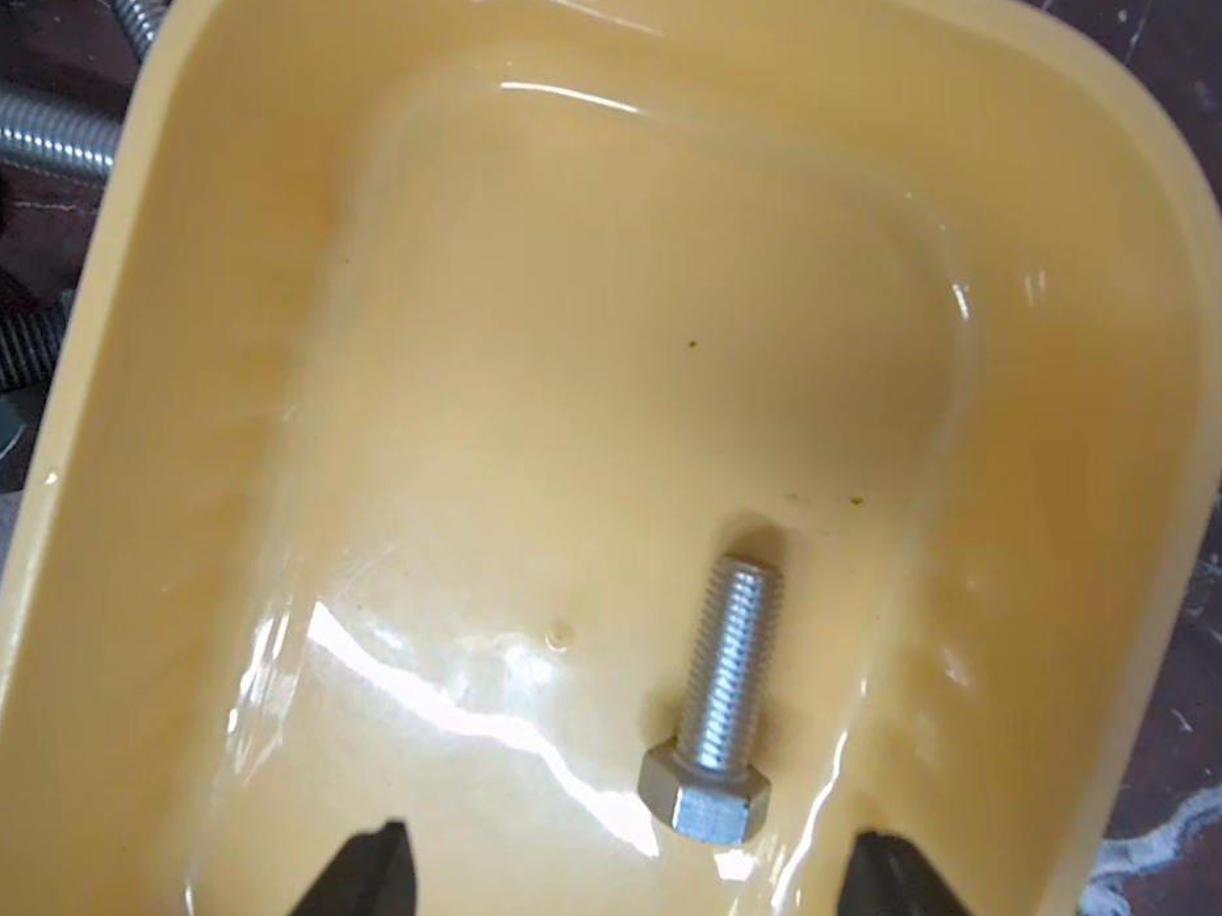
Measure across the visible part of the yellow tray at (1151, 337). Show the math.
Physical size ≈ 16.5 cm
Edge pixels: (38, 449), (1132, 746)
Size in pixels = sqrt((1132 - 38)^2 + (746 - 449)^2) = 1134 px
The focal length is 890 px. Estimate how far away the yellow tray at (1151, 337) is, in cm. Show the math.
Depth = focal length * physical size / size in pixels = 890 * 16.5 / 1134 = 12.9 cm
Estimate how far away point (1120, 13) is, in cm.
18.7
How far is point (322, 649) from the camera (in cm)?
19.5
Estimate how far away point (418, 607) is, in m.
0.194
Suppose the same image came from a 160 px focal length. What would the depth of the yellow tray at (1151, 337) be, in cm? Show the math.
Depth = focal length * physical size / size in pixels = 160 * 16.5 / 1134 = 2.3 cm
